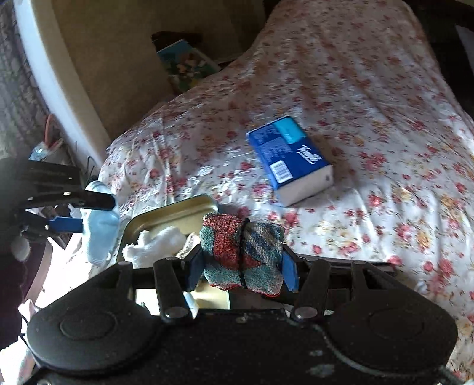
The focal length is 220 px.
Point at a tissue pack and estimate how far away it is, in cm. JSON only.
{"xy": [292, 160], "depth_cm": 33.3}
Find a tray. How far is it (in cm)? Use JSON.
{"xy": [175, 212], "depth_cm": 41.0}
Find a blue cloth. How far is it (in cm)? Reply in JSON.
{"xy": [101, 234], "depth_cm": 18.9}
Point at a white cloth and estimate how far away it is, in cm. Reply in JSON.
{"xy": [154, 243], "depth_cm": 33.8}
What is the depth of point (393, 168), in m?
0.33
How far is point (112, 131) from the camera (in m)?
0.58
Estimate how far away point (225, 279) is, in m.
0.12
